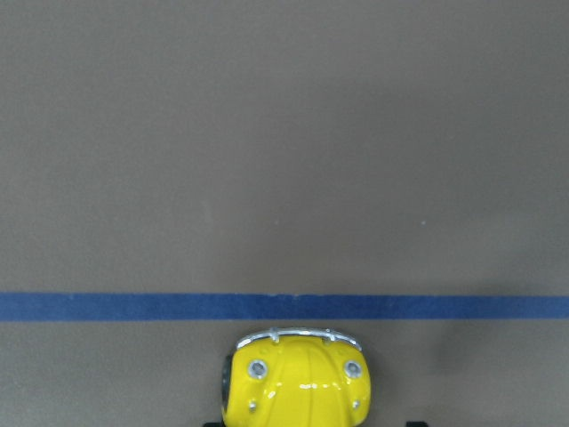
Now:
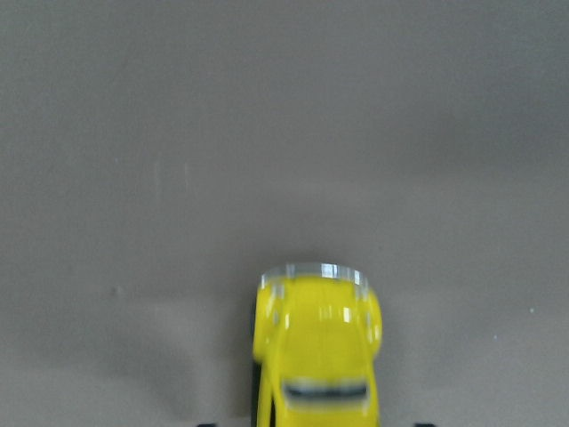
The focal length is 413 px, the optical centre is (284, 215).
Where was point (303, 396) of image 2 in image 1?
out of view
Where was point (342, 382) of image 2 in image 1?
out of view
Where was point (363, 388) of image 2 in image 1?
out of view
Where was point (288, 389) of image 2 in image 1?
out of view
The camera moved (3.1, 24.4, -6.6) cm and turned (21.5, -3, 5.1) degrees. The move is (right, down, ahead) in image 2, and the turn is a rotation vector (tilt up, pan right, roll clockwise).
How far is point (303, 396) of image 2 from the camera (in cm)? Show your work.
Match in image 1: out of view, so can't triangulate
Depth by eye ≈ 13.9 cm
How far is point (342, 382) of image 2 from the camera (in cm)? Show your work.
Match in image 1: out of view, so can't triangulate
Depth by eye ≈ 14.3 cm
